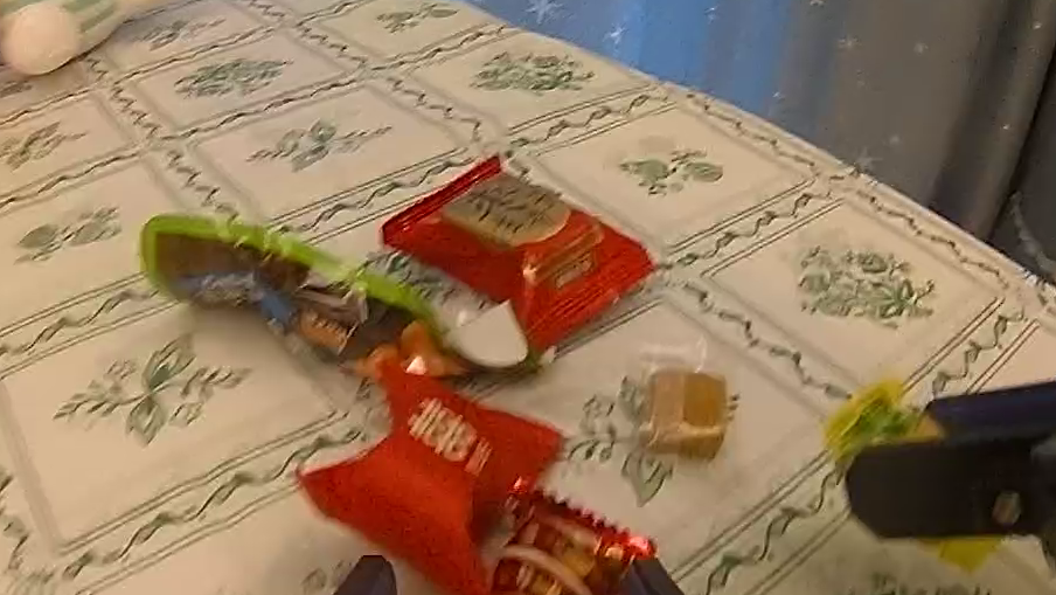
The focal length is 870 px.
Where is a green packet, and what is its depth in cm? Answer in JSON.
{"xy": [351, 313], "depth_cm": 22.0}
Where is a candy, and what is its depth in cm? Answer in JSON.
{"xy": [558, 572], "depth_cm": 17.1}
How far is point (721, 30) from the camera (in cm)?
94.4
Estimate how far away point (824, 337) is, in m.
0.253
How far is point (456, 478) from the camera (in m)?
0.176
